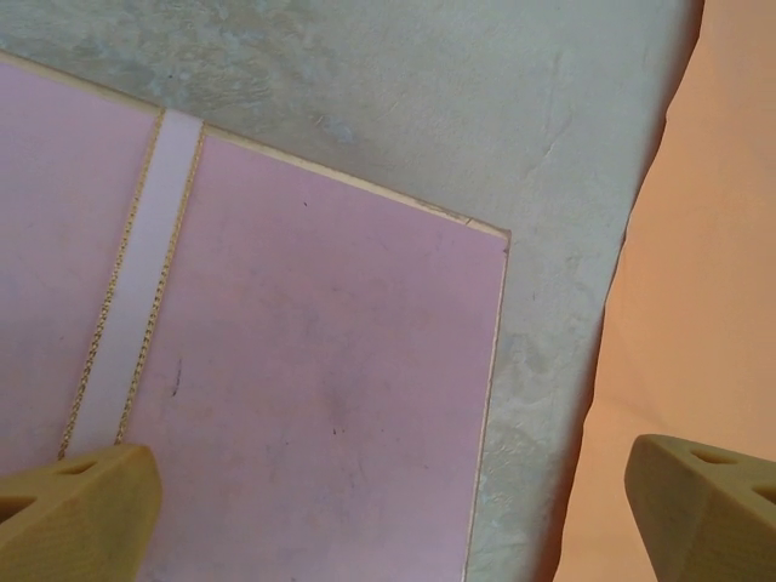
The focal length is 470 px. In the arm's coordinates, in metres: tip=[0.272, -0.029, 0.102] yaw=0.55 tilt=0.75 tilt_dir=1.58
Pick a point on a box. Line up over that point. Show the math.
Box: at (303, 364)
Where the gripper would land: (336, 440)
Offset right in the picture ~ -0.010 m
Offset up in the picture ~ 0.019 m
Picture right, in the arm's axes = (cos(yaw), sin(yaw)) = (cos(0.55), sin(0.55)) = (0.853, 0.523)
Picture up, in the arm's axes = (-sin(yaw), cos(yaw)) = (-0.523, 0.853)
Move = offset right * picture right + offset up * picture up = -0.010 * (0.853, 0.523) + 0.019 * (-0.523, 0.853) = (-0.018, 0.011) m
New position = tip + move = (0.272, -0.029) + (-0.018, 0.011) = (0.254, -0.018) m
Length of the move = sqrt((-0.018)**2 + 0.011**2) = 0.021 m
Already lined up (within 0.02 m)? 0.021 >= 0.02, so no
